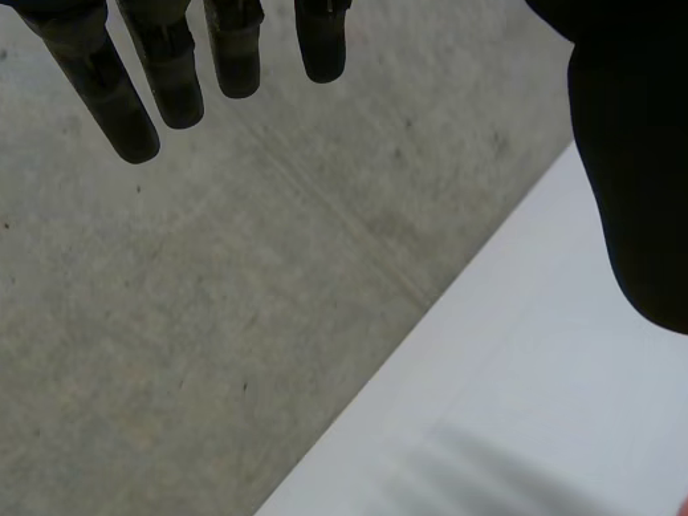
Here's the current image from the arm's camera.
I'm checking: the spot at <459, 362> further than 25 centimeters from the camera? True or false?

true

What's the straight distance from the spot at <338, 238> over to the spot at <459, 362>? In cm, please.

18.7 centimeters

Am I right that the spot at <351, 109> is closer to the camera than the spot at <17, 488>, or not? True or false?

false

